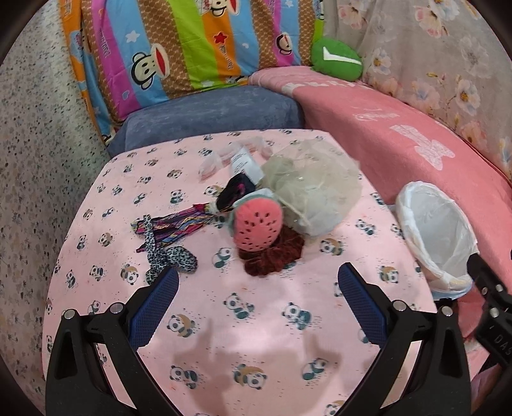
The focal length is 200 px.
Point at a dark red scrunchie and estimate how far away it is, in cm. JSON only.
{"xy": [285, 250], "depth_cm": 23.6}
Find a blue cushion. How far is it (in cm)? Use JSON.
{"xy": [248, 107], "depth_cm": 70.1}
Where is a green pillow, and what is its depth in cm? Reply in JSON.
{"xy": [333, 58], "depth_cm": 90.8}
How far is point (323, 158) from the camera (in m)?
0.263
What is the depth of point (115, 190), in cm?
37.0
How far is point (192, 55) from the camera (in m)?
0.683
